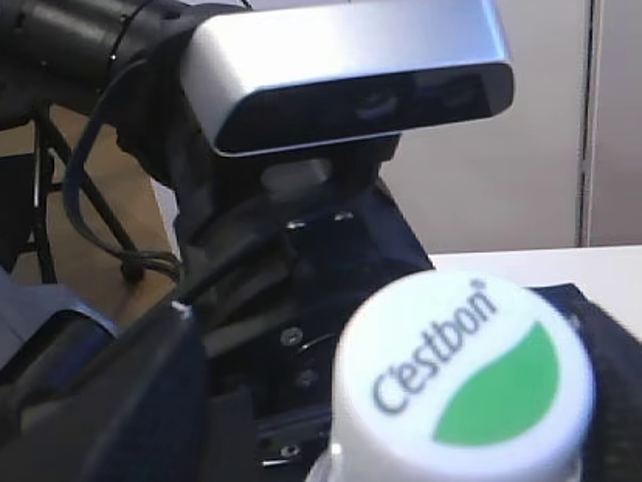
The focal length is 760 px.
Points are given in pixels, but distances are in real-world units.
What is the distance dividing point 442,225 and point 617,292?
714mm

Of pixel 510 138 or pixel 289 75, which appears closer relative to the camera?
pixel 289 75

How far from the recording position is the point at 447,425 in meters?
0.089

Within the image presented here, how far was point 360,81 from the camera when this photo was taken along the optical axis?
0.588 feet

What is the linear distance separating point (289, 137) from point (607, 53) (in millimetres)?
1114

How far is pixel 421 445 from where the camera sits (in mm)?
88

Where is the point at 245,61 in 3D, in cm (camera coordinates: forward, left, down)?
(17.7, 1.8, -4.2)

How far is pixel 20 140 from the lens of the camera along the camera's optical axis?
2.586 m

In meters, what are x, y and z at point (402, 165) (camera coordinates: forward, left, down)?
(1.357, -0.146, -0.136)

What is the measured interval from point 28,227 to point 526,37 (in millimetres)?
1132

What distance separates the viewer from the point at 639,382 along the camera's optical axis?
90mm

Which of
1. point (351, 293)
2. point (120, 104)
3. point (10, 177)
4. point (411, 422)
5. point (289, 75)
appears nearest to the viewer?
point (411, 422)

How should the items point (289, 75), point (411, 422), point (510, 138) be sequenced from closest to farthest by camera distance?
point (411, 422)
point (289, 75)
point (510, 138)

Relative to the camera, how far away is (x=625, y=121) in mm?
1241

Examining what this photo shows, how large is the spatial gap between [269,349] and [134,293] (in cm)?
197.0

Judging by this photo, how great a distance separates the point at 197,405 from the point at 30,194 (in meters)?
1.790

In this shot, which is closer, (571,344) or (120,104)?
(571,344)

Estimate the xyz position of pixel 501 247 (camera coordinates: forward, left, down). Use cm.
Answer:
(143.0, -34.3, 1.3)

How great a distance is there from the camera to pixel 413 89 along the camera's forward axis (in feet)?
0.609

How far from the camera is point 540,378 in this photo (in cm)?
9.3

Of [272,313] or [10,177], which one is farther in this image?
[10,177]

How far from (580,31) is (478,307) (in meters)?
1.162

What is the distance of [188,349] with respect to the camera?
0.361 feet
